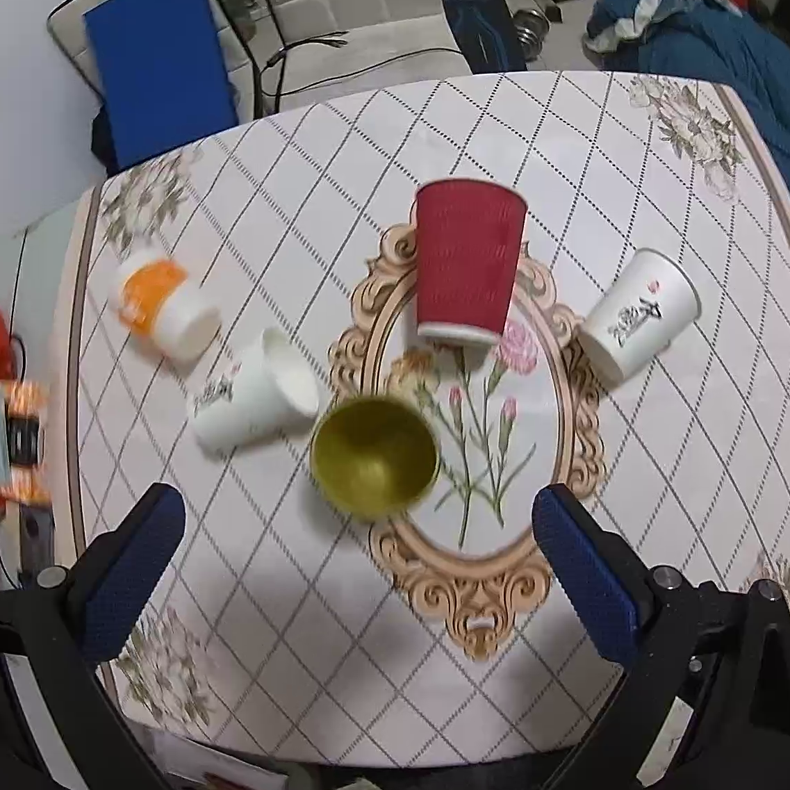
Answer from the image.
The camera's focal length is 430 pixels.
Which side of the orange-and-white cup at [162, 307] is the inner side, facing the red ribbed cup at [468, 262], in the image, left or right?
Right.
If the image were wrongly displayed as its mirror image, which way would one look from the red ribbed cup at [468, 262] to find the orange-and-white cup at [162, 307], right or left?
Right.
